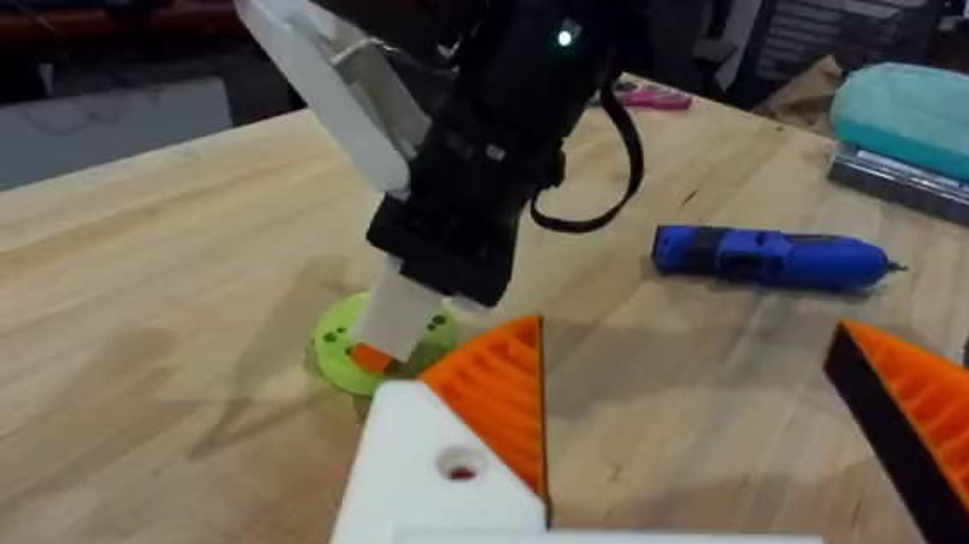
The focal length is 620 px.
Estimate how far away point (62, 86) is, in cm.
129.2
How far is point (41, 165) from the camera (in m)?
1.27
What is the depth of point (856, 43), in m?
1.59
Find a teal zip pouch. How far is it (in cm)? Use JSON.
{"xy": [945, 118], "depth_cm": 70.2}
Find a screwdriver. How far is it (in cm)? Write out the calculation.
Position in the image: (766, 254)
Opposite edges: (774, 287), (779, 231)
Size in pixels = sqrt((779 - 774)**2 + (287 - 231)**2) = 56 px
Physical size ~ 4.8 cm
Depth = focal length * physical size / size in pixels = 620 * 4.8 / 56 = 53.1 cm
